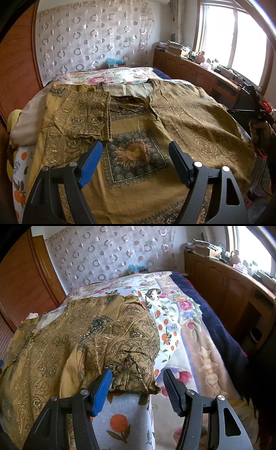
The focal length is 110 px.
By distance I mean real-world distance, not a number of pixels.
The vector from point (x=176, y=333) to point (x=50, y=329) has a length of 46.5 cm.
Of the floral quilt at (x=173, y=305) and the orange-print sheet at (x=124, y=421), the camera is farther from the floral quilt.
Between point (x=138, y=388) and point (x=197, y=338), the more distant from the lens is point (x=197, y=338).
